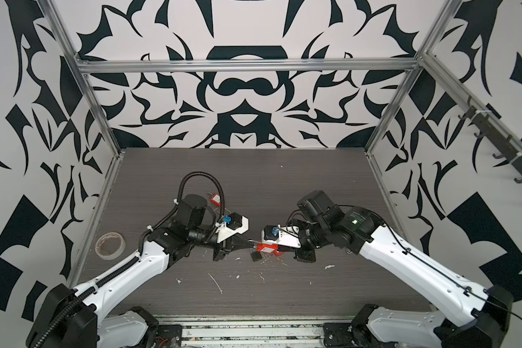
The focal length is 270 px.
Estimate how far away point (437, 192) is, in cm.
87.8
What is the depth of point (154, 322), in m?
0.663
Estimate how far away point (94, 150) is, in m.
1.101
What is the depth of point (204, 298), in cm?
83.0
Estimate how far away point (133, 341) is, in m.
0.619
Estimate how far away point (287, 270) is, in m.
0.890
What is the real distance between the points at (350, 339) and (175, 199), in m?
0.626
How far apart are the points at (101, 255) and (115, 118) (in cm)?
57.8
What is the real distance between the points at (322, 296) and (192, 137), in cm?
83.0
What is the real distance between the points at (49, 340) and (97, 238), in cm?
54.9
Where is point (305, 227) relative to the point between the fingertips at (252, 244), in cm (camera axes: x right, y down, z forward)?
12.5, -5.9, -6.7
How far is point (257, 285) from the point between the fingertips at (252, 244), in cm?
21.9
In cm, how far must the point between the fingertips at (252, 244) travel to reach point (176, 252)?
22.0
